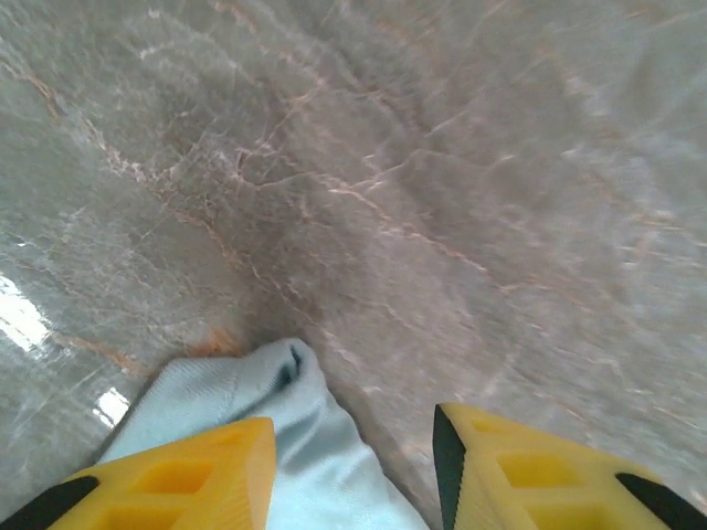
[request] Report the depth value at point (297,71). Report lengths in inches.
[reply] 4 inches
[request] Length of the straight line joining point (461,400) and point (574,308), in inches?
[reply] 2 inches
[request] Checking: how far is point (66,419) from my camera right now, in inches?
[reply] 4 inches
